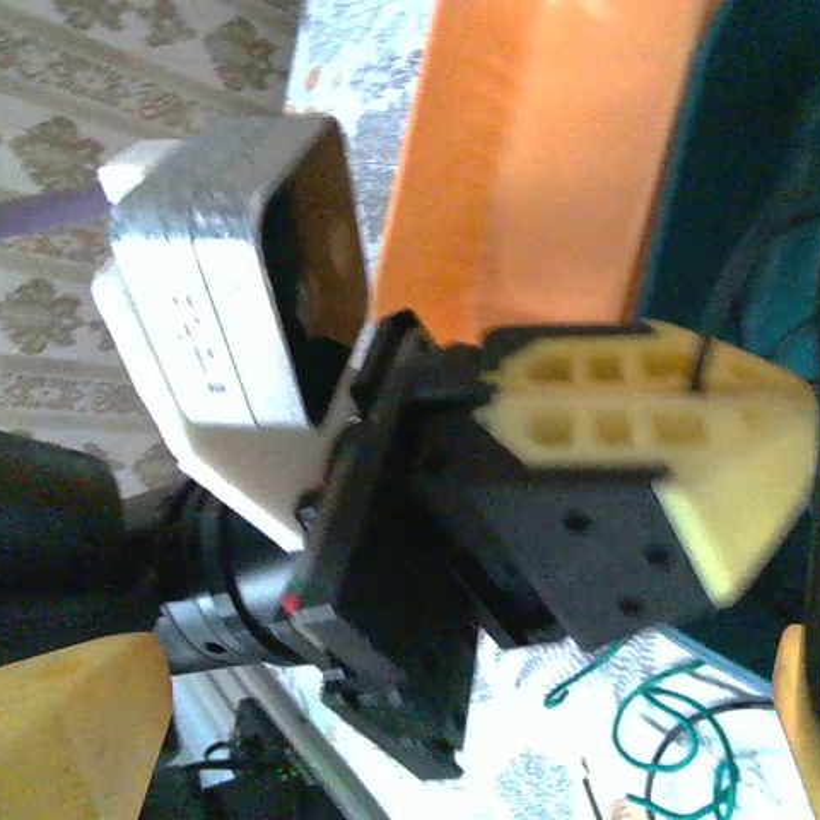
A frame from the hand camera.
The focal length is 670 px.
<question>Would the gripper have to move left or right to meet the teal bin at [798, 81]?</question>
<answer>Right</answer>
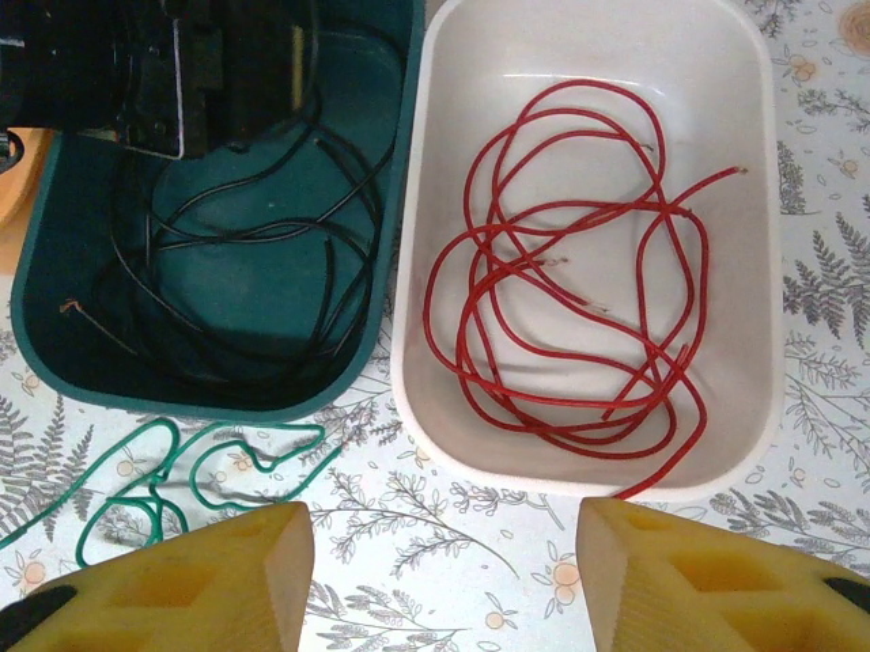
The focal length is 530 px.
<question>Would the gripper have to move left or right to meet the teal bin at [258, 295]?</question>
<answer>Left</answer>
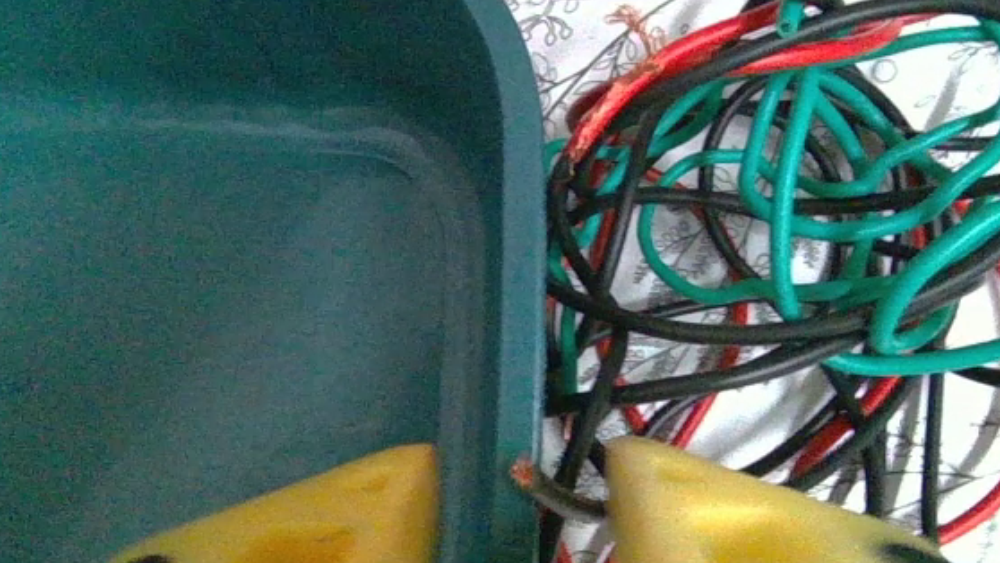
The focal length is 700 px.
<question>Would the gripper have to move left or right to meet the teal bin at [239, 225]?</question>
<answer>Left</answer>
